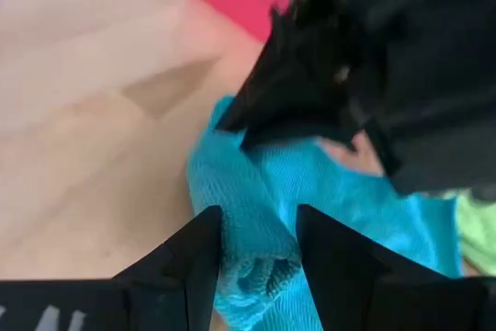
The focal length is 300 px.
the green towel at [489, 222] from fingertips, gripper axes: Right by 22.8 cm; down by 9.0 cm; forward by 14.5 cm.
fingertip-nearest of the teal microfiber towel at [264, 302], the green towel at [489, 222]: The teal microfiber towel.
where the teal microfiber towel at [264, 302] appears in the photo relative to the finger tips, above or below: Below.
